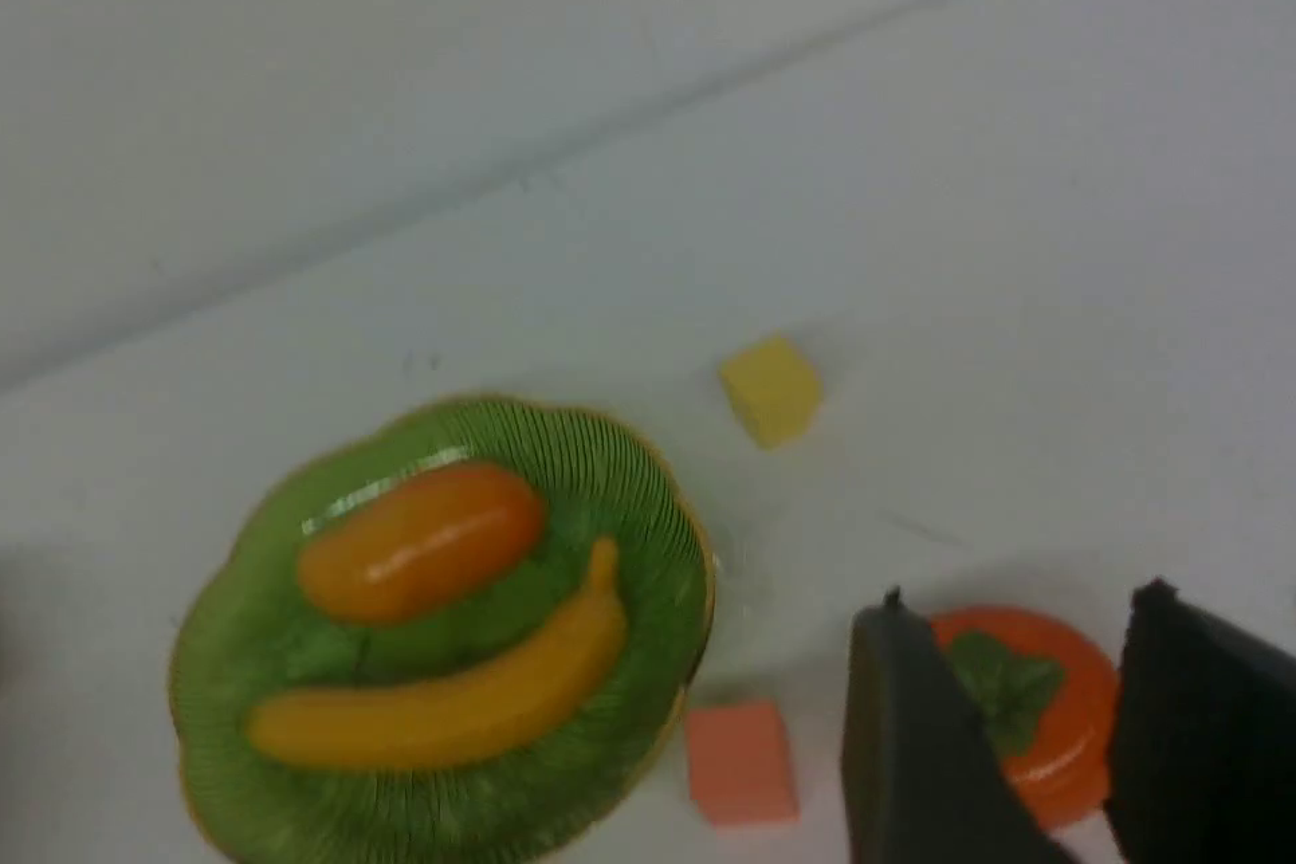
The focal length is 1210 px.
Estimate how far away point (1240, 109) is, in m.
0.59
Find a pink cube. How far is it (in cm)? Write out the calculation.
Pixel: (734, 734)
Edge pixels: (690, 773), (790, 759)
Apparent size = sqrt((790 - 690)**2 + (773 - 759)**2) = 101 px
Physical size ~ 3.6 cm
Distance from the camera = focal length * physical size / apparent size = 1210 * 3.6 / 101 = 43.1 cm
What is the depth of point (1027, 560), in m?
0.49
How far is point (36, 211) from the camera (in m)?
0.70
